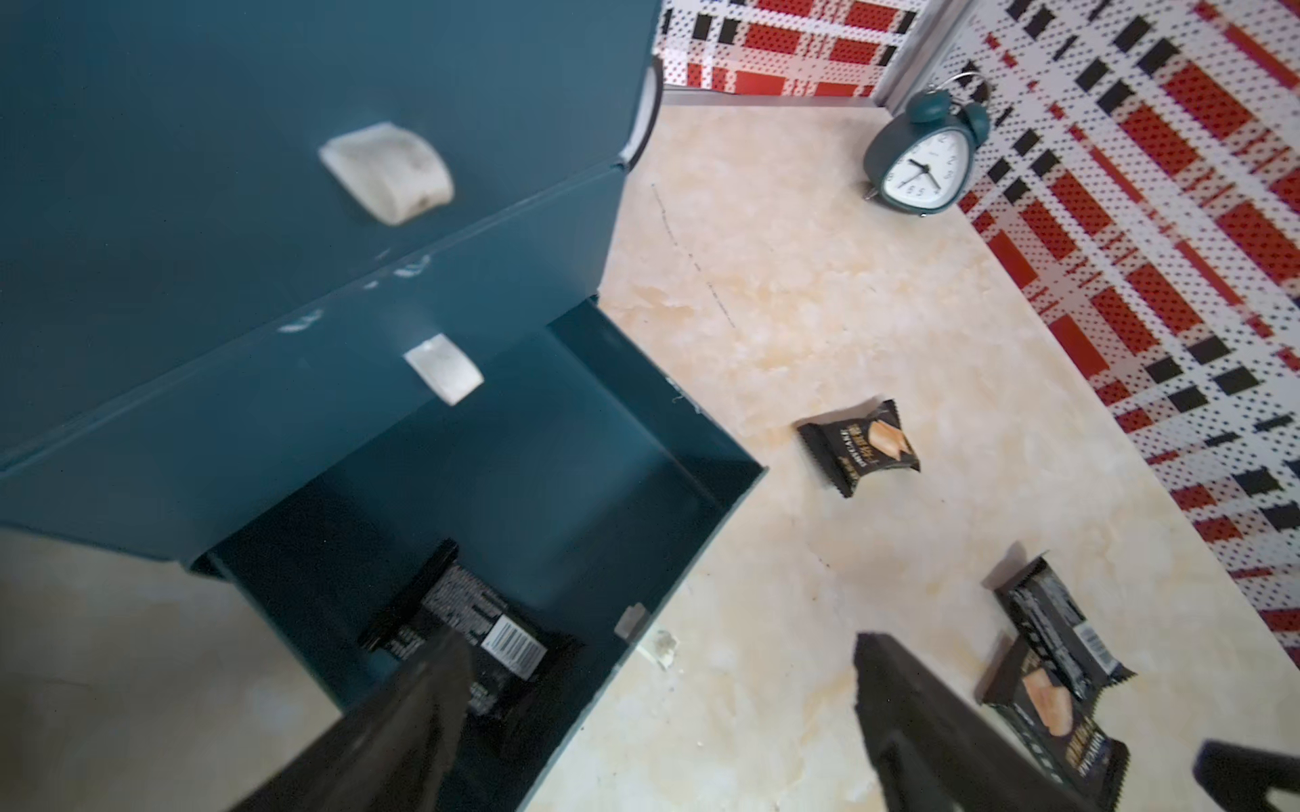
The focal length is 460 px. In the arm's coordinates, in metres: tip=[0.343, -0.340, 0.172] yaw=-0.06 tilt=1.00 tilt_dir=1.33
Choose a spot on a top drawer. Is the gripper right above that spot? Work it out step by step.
Top drawer: pixel (183, 224)
Where the gripper would land: (575, 668)
Error right in the picture ≈ -0.096 m
Error up in the picture ≈ 0.065 m
Picture right, in the arm's axes = (cos(yaw), sin(yaw)) = (cos(-0.06), sin(-0.06)) = (0.998, -0.060)
Picture up, in the arm's axes = (-sin(yaw), cos(yaw)) = (0.060, 0.998)
Move = error right × picture right + error up × picture up = -0.096 × (0.998, -0.060) + 0.065 × (0.060, 0.998) = (-0.092, 0.071) m
Goal = tip + move = (0.343, -0.340) + (-0.092, 0.071) = (0.251, -0.269) m
Distance to move = √((-0.092)² + 0.071²) = 0.116 m
Lined up (within 0.02 m)? 0.116 ≥ 0.02, so no
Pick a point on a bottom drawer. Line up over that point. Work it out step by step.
Bottom drawer: pixel (579, 480)
Where the gripper would land: (575, 668)
Error right in the picture ≈ -0.003 m
Error up in the picture ≈ 0.090 m
Picture right, in the arm's axes = (cos(yaw), sin(yaw)) = (cos(-0.06), sin(-0.06)) = (0.998, -0.060)
Picture up, in the arm's axes = (-sin(yaw), cos(yaw)) = (0.060, 0.998)
Move = error right × picture right + error up × picture up = -0.003 × (0.998, -0.060) + 0.090 × (0.060, 0.998) = (0.002, 0.090) m
Goal = tip + move = (0.343, -0.340) + (0.002, 0.090) = (0.345, -0.250) m
Distance to move = √(0.002² + 0.090²) = 0.090 m
Lined up already (within 0.02 m)? 0.090 ≥ 0.02, so no
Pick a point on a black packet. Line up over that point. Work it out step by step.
Black packet: pixel (855, 446)
Where the gripper would land: (575, 668)
Error right in the picture ≈ 0.179 m
Error up in the picture ≈ 0.124 m
Picture right, in the arm's axes = (cos(yaw), sin(yaw)) = (cos(-0.06), sin(-0.06)) = (0.998, -0.060)
Picture up, in the arm's axes = (-sin(yaw), cos(yaw)) = (0.060, 0.998)
Move = error right × picture right + error up × picture up = 0.179 × (0.998, -0.060) + 0.124 × (0.060, 0.998) = (0.186, 0.113) m
Goal = tip + move = (0.343, -0.340) + (0.186, 0.113) = (0.529, -0.227) m
Distance to move = √(0.186² + 0.113²) = 0.218 m
Lined up already (within 0.02 m)? 0.218 ≥ 0.02, so no
